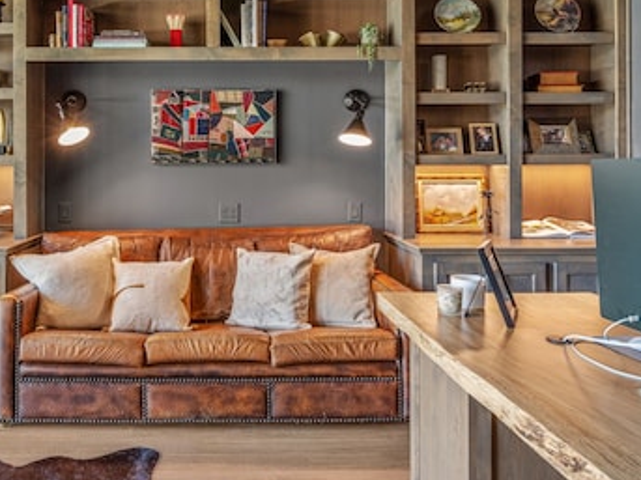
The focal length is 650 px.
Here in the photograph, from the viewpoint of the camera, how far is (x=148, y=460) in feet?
9.45

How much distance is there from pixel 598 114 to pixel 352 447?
2586mm

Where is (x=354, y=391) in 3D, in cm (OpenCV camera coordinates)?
(15, 74, 336)

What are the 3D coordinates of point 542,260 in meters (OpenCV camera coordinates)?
(1.19, 0.10, 3.80)

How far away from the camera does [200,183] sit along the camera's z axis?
416 centimetres

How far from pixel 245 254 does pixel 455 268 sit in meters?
1.16

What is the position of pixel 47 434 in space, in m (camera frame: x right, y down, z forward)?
(-1.33, 0.95, 3.10)

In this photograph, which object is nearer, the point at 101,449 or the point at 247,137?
the point at 101,449

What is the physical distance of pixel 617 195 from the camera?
1683 mm

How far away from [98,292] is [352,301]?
1365 millimetres

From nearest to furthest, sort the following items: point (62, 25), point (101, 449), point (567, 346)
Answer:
point (567, 346) → point (101, 449) → point (62, 25)

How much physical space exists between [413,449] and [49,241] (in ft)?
7.89

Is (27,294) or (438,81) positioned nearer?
(27,294)

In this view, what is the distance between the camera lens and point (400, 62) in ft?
12.9

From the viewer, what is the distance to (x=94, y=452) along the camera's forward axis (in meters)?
2.94

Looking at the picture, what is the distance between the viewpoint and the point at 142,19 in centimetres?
394

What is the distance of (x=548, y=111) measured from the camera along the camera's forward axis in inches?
171

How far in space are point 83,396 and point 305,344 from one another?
3.71ft

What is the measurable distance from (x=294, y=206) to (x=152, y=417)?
1.66 metres

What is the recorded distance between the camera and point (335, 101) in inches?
166

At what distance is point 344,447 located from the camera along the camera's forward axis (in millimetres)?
3172

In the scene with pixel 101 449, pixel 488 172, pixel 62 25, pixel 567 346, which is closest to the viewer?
pixel 567 346

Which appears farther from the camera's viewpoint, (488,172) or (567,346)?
(488,172)
